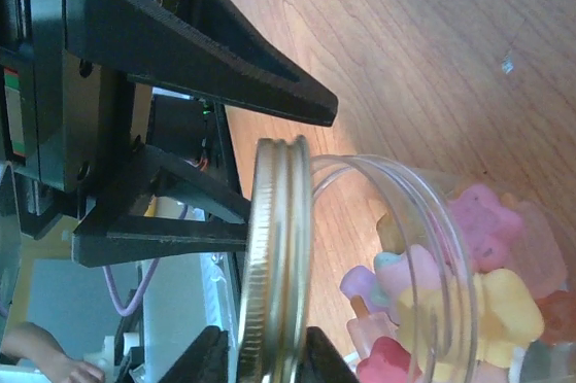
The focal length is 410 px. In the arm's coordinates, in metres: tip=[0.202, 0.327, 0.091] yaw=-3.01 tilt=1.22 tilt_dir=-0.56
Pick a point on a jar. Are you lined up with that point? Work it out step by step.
Jar: at (511, 293)
Going straight down, the gripper lands at: (495, 334)
Error right in the image ~ 0.024 m
Error up in the image ~ 0.014 m
Image right, in the arm's axes = (cos(yaw), sin(yaw)) = (cos(-3.01), sin(-3.01)) = (-0.991, -0.131)
Image up, in the arm's axes = (-sin(yaw), cos(yaw)) = (0.131, -0.991)
Move = error right * image right + error up * image up = 0.024 * (-0.991, -0.131) + 0.014 * (0.131, -0.991) = (-0.022, -0.017) m
Target = tip + move = (0.202, 0.327) + (-0.022, -0.017) = (0.180, 0.310) m
Length of the move = sqrt((-0.022)**2 + (-0.017)**2) = 0.028 m
Lined up (within 0.02 m)? 0.028 >= 0.02, so no
